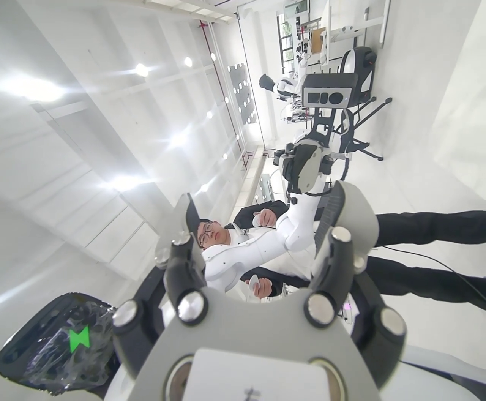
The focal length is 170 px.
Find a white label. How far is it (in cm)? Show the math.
Location: (220, 375)
Edge pixels: (190, 374), (326, 374)
Span in pixels = 326 - 190 = 136 px
True span ≈ 3.6 cm
Depth = focal length · true span / span in pixels = 170 · 3.6 / 136 = 4.5 cm
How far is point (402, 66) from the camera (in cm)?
159.9
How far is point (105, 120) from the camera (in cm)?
278.5
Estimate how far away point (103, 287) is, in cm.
278.4
